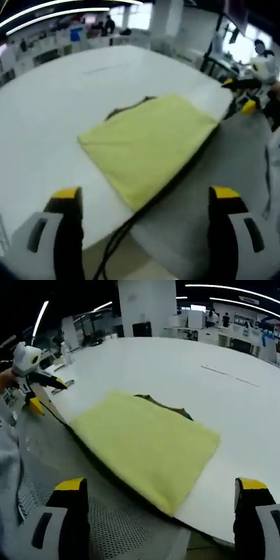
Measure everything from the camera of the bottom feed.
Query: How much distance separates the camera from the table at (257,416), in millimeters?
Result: about 274 millimeters
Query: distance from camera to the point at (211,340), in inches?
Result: about 69.9 inches
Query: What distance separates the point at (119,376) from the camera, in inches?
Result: about 22.1 inches
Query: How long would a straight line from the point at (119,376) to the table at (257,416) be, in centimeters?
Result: about 54.9 centimeters
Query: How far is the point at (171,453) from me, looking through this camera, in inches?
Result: about 9.9 inches
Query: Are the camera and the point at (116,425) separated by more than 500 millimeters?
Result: no
